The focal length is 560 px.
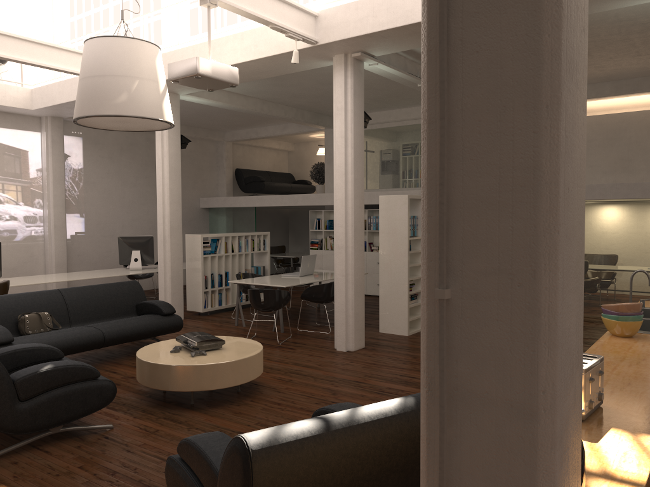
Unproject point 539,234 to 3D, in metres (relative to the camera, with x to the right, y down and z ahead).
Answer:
(0.58, -0.02, 1.53)

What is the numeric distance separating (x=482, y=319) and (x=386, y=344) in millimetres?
8622

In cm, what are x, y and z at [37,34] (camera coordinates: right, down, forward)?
(-762, -555, 1493)

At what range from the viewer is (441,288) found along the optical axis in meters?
1.67

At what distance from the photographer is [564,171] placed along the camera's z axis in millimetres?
1562

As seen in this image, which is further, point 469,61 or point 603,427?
point 603,427

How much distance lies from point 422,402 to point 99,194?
53.7 feet

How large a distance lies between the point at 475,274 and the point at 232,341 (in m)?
6.54

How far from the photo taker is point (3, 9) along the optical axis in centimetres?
1421

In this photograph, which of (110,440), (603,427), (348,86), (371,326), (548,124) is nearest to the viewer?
(548,124)

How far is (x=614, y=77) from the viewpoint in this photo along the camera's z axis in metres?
12.4

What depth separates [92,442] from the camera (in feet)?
18.9

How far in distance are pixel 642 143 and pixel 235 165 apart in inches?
525

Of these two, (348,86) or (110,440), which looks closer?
(110,440)

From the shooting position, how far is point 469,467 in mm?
1670

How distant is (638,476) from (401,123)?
564 inches

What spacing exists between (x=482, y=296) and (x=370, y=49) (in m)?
8.17

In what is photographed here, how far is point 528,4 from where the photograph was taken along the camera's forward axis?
59.7 inches

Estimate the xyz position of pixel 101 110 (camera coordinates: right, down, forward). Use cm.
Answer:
(-296, -176, 745)

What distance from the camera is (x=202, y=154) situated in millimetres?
19642

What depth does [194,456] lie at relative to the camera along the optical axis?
12.1ft

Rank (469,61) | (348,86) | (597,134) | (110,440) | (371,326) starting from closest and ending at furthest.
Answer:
(469,61)
(110,440)
(348,86)
(371,326)
(597,134)
